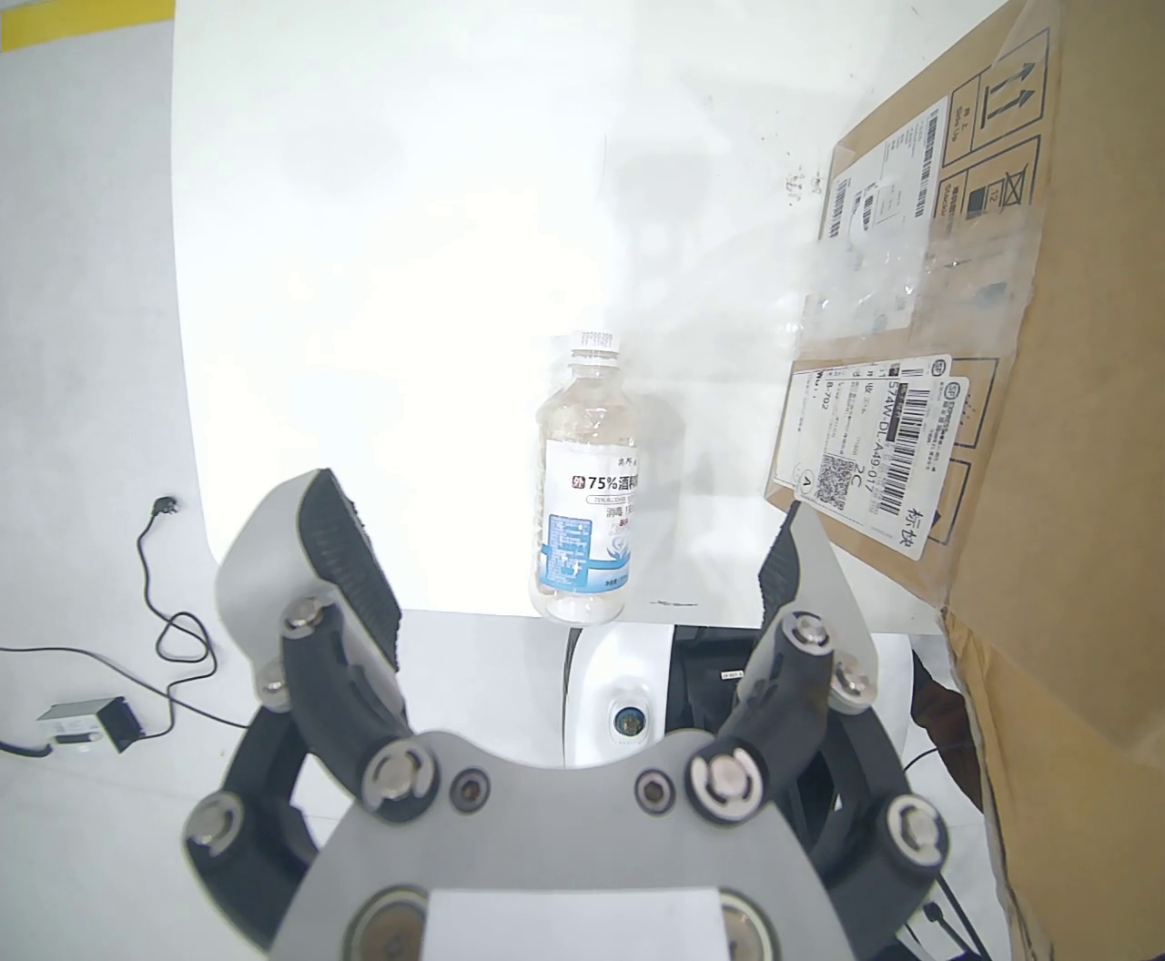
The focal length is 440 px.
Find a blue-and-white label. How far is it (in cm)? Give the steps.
Position in the image: (588, 491)
Opposite edges: (583, 593), (593, 445)
Apparent size = sqrt((593 - 583)**2 + (593 - 445)**2) = 148 px
Real size ~ 8.8 cm
Distance from the camera = focal length * real size / apparent size = 440 * 8.8 / 148 = 26.2 cm
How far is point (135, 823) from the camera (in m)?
1.132
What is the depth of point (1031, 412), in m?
0.125
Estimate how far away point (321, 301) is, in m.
0.283
